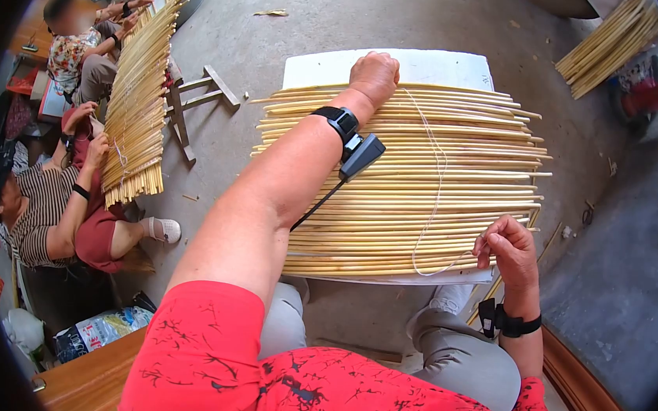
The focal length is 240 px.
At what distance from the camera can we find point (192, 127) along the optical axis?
76.5 cm

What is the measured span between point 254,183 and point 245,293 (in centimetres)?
9.7

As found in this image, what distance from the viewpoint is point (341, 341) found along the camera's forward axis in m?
0.675

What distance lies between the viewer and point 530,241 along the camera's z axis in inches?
9.20

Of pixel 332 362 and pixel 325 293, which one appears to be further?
pixel 325 293

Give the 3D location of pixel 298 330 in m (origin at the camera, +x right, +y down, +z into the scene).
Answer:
(-0.044, 0.173, 0.298)

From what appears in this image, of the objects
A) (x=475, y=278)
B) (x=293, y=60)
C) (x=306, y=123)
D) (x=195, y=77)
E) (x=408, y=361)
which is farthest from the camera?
(x=195, y=77)

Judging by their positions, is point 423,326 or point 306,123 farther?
point 423,326

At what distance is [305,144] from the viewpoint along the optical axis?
246 millimetres

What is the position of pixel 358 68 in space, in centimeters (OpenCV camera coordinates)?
(4.2, -20.4, 31.7)

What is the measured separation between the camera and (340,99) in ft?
0.958

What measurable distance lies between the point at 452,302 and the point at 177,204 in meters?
0.972

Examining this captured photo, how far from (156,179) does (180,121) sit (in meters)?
0.283

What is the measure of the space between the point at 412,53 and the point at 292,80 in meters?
0.233

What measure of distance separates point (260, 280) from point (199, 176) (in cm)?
72.8

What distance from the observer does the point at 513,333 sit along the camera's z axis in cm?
24.8

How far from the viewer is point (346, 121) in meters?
0.277

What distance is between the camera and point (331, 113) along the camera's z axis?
0.277 metres

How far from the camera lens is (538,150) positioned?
306 millimetres

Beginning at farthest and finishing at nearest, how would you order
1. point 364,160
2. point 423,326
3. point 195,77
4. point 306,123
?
point 195,77
point 423,326
point 364,160
point 306,123

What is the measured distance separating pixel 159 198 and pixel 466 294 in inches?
43.43

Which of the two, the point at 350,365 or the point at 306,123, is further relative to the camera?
the point at 306,123

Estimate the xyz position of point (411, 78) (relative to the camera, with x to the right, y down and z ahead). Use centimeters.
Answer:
(14.2, -22.3, 36.2)
